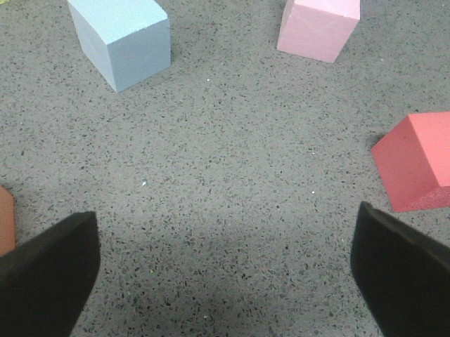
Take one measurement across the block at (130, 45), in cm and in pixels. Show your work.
Real size ≈ 8.1 cm
Endpoints: (81, 45), (170, 45)
Size in the image = 170 - 81 = 89 px
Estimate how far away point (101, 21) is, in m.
0.272
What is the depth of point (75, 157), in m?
0.282
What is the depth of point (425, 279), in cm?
7.1
